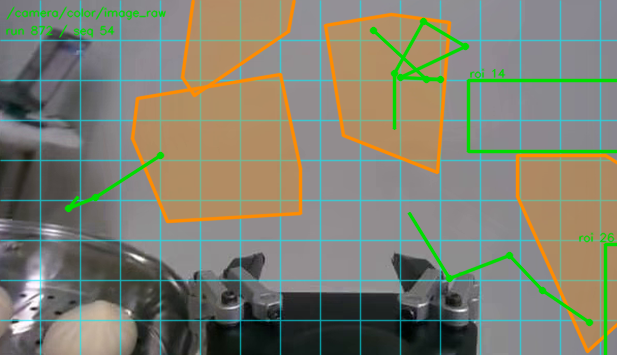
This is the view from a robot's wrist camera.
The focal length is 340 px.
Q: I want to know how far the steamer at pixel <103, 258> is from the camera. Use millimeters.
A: 411mm
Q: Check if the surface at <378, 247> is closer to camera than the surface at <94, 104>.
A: yep
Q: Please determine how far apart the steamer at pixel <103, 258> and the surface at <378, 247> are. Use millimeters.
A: 345mm
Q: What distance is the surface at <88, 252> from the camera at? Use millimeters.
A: 409mm
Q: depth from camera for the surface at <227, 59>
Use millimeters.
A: 716mm
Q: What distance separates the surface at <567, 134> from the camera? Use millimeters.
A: 349mm
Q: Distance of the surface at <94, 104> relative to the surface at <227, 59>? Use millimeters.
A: 629mm
